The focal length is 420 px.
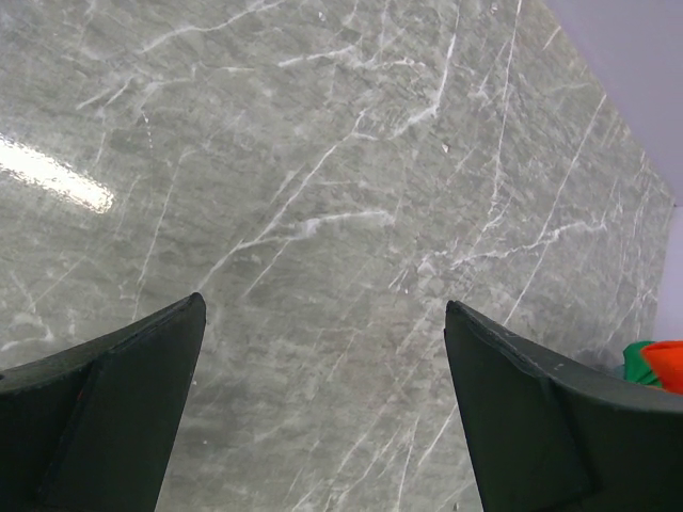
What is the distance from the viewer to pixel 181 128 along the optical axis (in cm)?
28.8

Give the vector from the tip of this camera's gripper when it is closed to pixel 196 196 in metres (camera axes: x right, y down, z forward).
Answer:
(-0.095, -0.061, 0.145)

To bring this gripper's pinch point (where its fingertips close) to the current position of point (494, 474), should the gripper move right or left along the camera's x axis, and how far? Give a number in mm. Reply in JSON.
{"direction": "right", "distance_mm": 44}

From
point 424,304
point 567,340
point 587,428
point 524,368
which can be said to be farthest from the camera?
point 567,340

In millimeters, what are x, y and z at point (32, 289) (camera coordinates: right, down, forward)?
(-179, 18, 240)

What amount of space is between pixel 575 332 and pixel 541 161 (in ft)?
0.809

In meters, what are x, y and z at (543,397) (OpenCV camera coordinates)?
(0.038, 0.026, 0.077)

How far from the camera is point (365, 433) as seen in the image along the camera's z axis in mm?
376

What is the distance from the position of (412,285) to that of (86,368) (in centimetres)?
34.8

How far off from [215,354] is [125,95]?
0.185 meters

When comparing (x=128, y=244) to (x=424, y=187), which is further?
(x=424, y=187)

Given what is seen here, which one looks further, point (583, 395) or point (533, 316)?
point (533, 316)

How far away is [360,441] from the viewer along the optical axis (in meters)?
0.372

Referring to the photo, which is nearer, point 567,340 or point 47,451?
point 47,451

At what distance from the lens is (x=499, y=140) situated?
0.491 meters

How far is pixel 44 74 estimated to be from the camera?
24.4 cm

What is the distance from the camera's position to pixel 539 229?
1.765 ft

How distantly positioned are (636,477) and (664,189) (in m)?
0.937

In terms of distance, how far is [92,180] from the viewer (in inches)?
10.16

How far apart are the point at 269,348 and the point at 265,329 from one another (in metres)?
0.016

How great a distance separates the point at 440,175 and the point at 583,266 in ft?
1.036

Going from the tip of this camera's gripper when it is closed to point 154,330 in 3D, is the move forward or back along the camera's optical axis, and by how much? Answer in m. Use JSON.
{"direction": "back", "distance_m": 0.039}

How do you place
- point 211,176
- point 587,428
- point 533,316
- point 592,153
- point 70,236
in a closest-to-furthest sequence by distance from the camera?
point 587,428
point 70,236
point 211,176
point 533,316
point 592,153

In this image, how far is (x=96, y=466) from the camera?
8.5 centimetres

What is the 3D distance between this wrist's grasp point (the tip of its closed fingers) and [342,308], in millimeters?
215

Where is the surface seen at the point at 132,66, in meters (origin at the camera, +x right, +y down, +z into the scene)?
(-0.136, -0.126, 0.271)

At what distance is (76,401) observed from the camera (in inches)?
3.07
